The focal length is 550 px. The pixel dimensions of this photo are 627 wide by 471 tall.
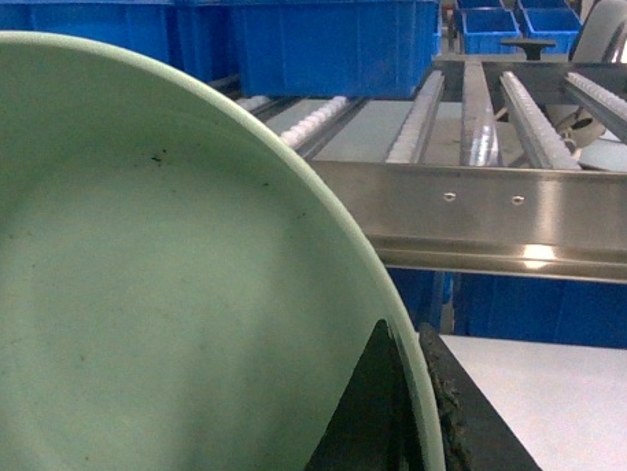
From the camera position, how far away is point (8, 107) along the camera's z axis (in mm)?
96

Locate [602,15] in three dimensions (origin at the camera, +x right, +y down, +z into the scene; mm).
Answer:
(757, -575, 1368)

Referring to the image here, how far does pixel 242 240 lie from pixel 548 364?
1.603ft

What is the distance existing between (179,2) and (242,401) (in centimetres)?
93.4

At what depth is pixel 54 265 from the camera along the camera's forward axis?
0.424 ft

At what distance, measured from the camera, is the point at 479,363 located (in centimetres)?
52.9

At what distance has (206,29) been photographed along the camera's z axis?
3.302 ft

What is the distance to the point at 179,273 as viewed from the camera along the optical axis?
0.398ft

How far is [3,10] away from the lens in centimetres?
60.6

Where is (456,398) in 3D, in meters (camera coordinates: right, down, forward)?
(0.020, 0.023, 0.076)

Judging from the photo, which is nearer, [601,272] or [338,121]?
[601,272]

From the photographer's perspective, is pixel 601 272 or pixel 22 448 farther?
pixel 601 272

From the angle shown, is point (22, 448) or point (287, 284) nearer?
point (287, 284)

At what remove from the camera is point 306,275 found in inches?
4.04

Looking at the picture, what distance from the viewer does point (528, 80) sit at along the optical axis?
120.7 cm

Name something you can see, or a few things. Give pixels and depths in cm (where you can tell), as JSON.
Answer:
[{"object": "office chair", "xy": [604, 25]}, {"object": "pale green bowl", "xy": [125, 312], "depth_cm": 12.8}]

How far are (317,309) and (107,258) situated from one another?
52mm

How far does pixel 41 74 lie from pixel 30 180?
0.044 metres
